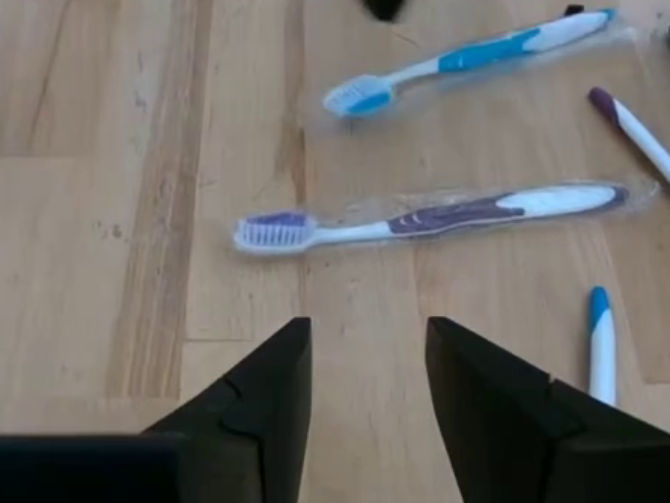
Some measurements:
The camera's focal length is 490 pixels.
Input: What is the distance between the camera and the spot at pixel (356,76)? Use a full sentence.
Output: From the lens, the spot at pixel (356,76) is about 0.244 meters away.
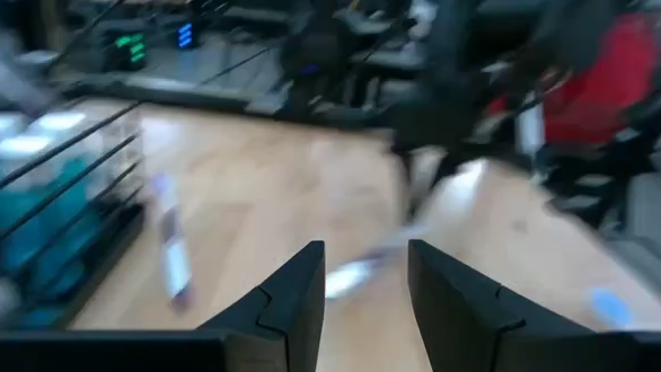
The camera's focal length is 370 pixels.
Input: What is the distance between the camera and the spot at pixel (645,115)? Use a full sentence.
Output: From the lens, the spot at pixel (645,115) is about 0.612 meters away.
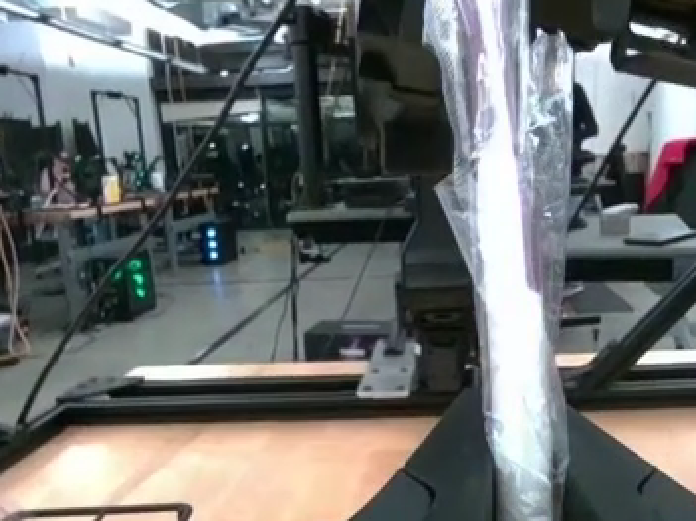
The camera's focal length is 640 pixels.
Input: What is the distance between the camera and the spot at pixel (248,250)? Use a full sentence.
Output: From the lens, the spot at pixel (248,250) is about 5.139 meters away.
